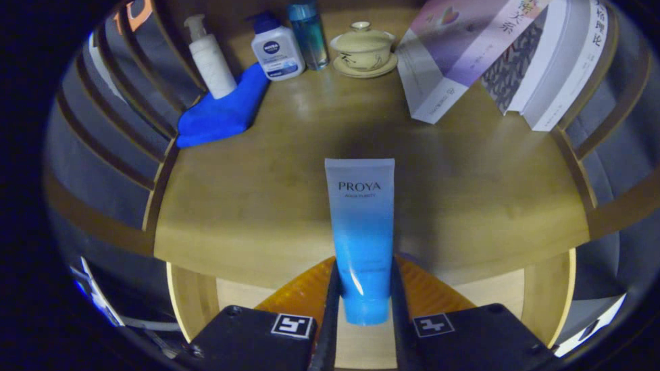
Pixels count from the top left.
**Question:** Tell me the distance between the camera and the white pump bottle located at (210, 59). (Unit: cm) Roughly is fine. Digits only.
**Answer:** 23

**Question:** Please tell me the depth of the point at (499, 221) as seen from the camera. (Unit: cm) Roughly is fine. Digits only.
**Answer:** 14

**Question:** depth from camera for the lidded tea bowl located at (363, 48)
(Unit: cm) Roughly is fine. Digits only.
**Answer:** 20

**Question:** The small white-and-blue bottle located at (276, 52) vs the wooden countertop located at (484, 197), which is nearer the lens?
**Answer:** wooden countertop

